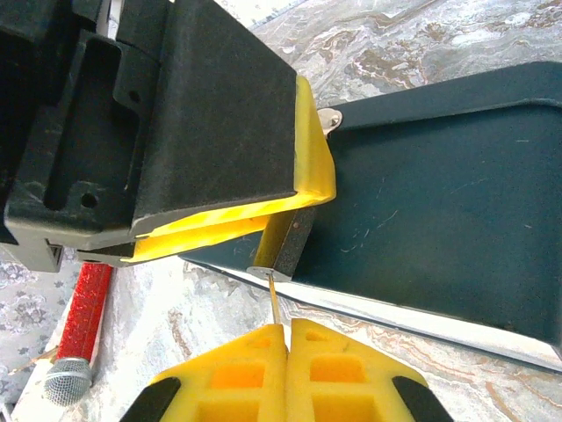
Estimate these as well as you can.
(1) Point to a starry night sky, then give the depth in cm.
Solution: I can't spot any starry night sky.
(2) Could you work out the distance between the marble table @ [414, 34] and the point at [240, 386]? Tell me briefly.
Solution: ~36.2 centimetres
